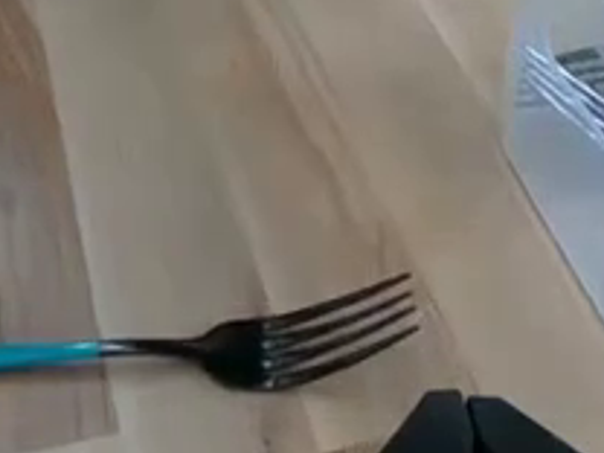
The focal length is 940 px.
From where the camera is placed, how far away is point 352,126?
1.004ft

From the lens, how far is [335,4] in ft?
1.153

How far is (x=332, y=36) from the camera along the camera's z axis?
339mm

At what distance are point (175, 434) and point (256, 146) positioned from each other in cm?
10.3

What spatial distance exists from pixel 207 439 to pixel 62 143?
0.113 metres

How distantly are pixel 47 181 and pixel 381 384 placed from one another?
117 mm

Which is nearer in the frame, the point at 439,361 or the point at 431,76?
the point at 439,361

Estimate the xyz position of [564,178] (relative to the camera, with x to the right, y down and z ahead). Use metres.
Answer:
(0.082, -0.015, 0.288)

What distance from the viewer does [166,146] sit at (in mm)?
296

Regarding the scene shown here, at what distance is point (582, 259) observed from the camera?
269 mm

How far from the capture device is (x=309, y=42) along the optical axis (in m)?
0.335

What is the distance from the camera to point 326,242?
10.69 inches

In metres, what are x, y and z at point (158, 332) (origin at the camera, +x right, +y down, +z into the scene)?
(-0.037, 0.028, 0.248)

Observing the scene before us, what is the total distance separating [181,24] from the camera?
0.340 meters

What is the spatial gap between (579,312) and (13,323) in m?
0.151

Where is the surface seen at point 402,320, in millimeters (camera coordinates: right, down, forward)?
(27, 25, 253)

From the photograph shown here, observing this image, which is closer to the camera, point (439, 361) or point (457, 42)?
point (439, 361)

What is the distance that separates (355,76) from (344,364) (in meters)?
0.120

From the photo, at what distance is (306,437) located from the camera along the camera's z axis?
228mm

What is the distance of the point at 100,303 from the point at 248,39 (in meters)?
0.123
